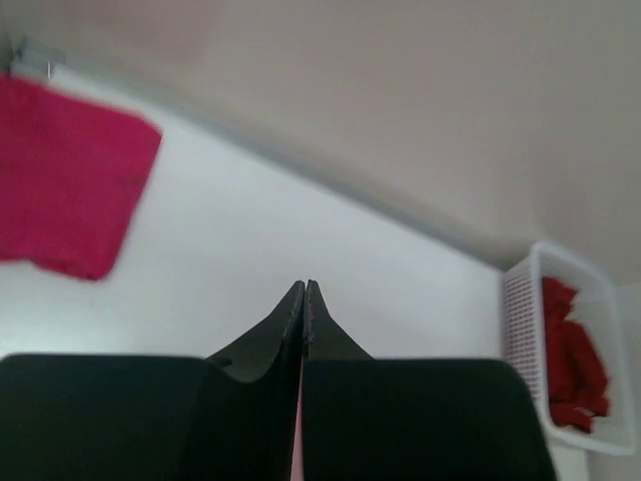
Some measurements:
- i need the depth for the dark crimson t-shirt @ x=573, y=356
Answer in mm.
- I'd estimate 784 mm.
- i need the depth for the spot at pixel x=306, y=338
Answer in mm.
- I'd estimate 94 mm.
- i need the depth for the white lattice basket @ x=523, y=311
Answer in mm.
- I'd estimate 740 mm.
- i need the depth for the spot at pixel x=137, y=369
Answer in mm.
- I'd estimate 34 mm.
